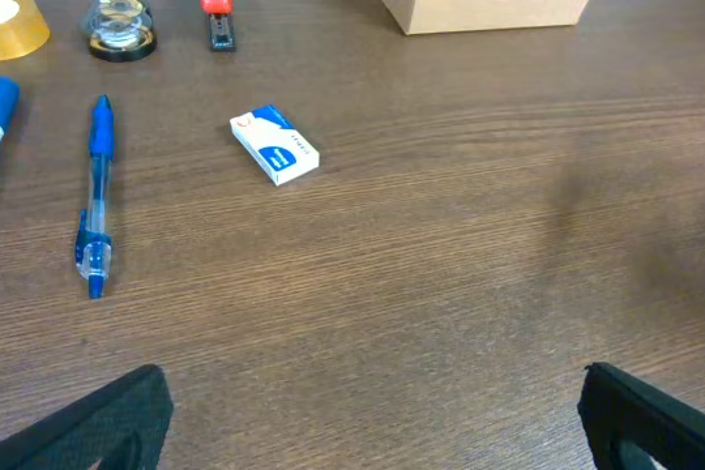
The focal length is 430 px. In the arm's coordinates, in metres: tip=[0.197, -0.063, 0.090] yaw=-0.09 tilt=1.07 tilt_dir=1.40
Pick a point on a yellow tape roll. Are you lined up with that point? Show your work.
Yellow tape roll: pixel (4, 24)
Where the gripper would land if it went straight down: (341, 453)
Error right in the picture ≈ -0.237 m
Error up in the picture ≈ 0.243 m
Picture right, in the arm's axes = (cos(yaw), sin(yaw)) = (cos(-0.09), sin(-0.09)) = (0.996, -0.090)
Picture up, in the arm's axes = (-sin(yaw), cos(yaw)) = (0.090, 0.996)
Move = error right × picture right + error up × picture up = -0.237 × (0.996, -0.090) + 0.243 × (0.090, 0.996) = (-0.214, 0.263) m
Target = tip + move = (0.197, -0.063) + (-0.214, 0.263) = (-0.017, 0.200) m
Length of the move = √((-0.214)² + 0.263²) = 0.339 m
Lined up (within 0.02 m)? 0.339 ≥ 0.02, so no
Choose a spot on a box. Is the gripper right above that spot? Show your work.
Box: pixel (285, 154)
Where the gripper would land if it went straight down: (341, 453)
Error right in the picture ≈ -0.044 m
Error up in the picture ≈ 0.156 m
Picture right, in the arm's axes = (cos(yaw), sin(yaw)) = (cos(-0.09), sin(-0.09)) = (0.996, -0.090)
Picture up, in the arm's axes = (-sin(yaw), cos(yaw)) = (0.090, 0.996)
Move = error right × picture right + error up × picture up = -0.044 × (0.996, -0.090) + 0.156 × (0.090, 0.996) = (-0.030, 0.159) m
Target = tip + move = (0.197, -0.063) + (-0.030, 0.159) = (0.167, 0.096) m
Length of the move = √((-0.030)² + 0.159²) = 0.162 m
Lined up (within 0.02 m)? 0.162 ≥ 0.02, so no
